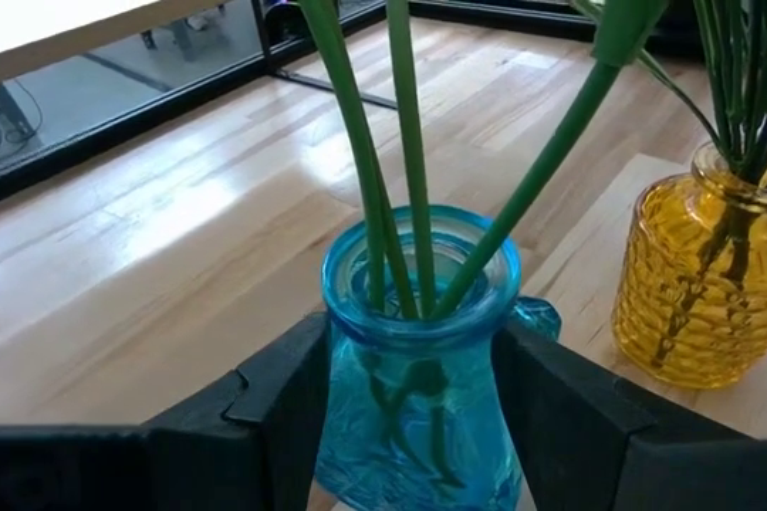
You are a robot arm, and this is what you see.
fingertip move to the blue vase @ [416, 454] (L/R, U/D, F/B): left: 0.0 cm, down: 2.9 cm and back: 0.7 cm
the yellow vase @ [725, 264] left-right offset from the gripper axis: right: 11.9 cm
end effector approach distance the yellow vase @ [725, 264]: 6.2 cm
